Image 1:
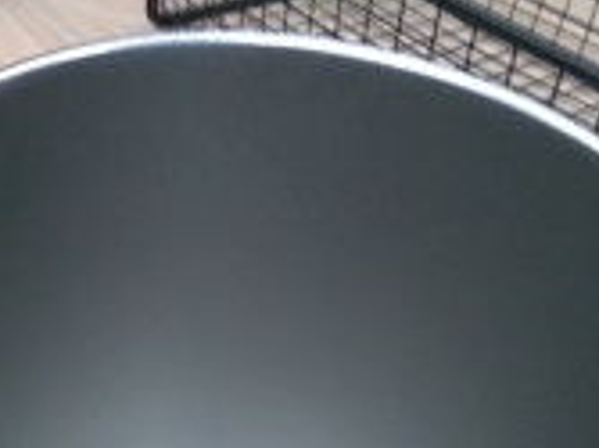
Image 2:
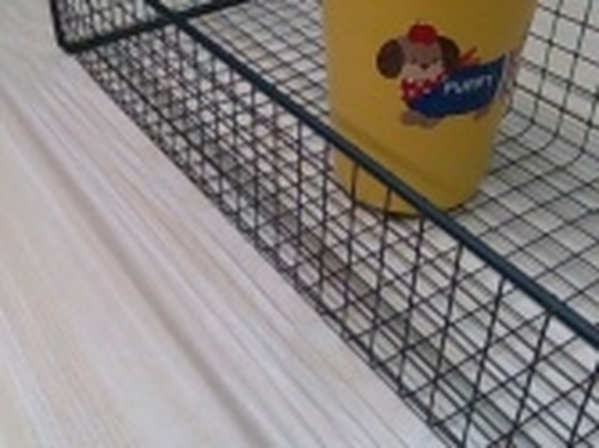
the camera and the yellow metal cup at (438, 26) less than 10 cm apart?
No
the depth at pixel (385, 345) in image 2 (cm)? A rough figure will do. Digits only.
26
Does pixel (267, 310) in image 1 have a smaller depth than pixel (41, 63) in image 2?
Yes
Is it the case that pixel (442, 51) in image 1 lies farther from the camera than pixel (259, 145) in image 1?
Yes
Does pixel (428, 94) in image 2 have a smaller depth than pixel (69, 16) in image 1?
Yes
